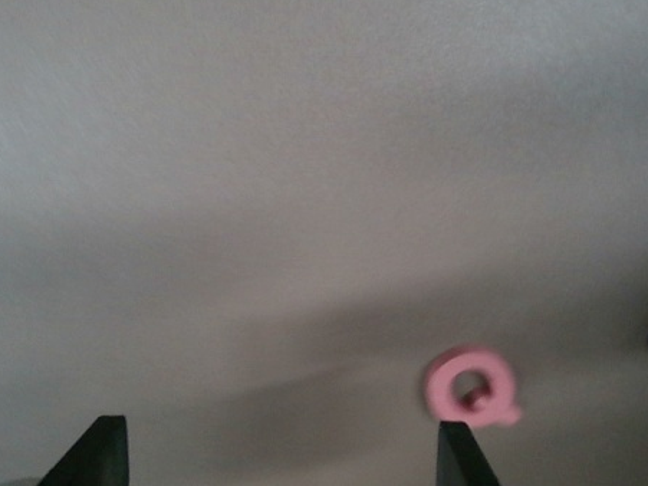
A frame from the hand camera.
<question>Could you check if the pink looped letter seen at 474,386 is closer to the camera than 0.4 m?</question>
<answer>yes</answer>
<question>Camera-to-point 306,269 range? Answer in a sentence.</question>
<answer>The depth of point 306,269 is 0.213 m.</answer>
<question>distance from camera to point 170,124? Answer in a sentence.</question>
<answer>Seen from the camera, point 170,124 lies at a depth of 0.202 m.</answer>
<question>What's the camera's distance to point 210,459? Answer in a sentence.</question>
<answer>Point 210,459 sits 0.231 m from the camera.</answer>
